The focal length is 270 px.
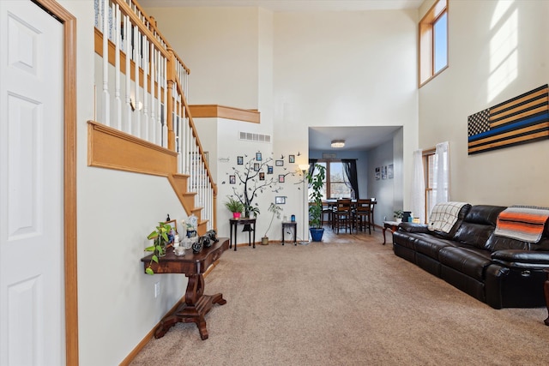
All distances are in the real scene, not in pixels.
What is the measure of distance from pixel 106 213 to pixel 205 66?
5466mm

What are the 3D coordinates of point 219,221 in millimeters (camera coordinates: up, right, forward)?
(-793, -1137, 5617)

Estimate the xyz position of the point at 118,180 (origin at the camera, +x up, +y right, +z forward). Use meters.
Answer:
(0.02, -0.99, 1.74)

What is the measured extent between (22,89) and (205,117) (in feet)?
14.9

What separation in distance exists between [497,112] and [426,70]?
105 inches

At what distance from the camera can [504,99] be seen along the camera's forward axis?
378 centimetres

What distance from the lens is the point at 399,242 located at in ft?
15.5

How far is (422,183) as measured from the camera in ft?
18.9

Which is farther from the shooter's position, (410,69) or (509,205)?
(410,69)

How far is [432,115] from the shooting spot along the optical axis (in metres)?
5.58

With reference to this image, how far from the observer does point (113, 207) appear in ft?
5.52

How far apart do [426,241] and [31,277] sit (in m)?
4.31

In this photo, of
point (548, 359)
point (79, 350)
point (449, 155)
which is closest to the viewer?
point (79, 350)

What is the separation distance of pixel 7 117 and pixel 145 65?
123 cm

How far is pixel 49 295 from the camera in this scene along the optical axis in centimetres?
126

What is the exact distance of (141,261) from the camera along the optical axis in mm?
2004

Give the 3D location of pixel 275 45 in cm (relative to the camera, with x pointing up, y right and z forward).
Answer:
(320, 3, 634)

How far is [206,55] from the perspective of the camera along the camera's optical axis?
246 inches

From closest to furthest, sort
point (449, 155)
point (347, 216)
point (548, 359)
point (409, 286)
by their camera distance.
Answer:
1. point (548, 359)
2. point (409, 286)
3. point (449, 155)
4. point (347, 216)

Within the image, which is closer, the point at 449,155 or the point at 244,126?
the point at 449,155

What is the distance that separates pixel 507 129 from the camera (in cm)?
371

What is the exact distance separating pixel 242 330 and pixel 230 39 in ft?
19.8

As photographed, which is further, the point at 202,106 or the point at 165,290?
the point at 202,106
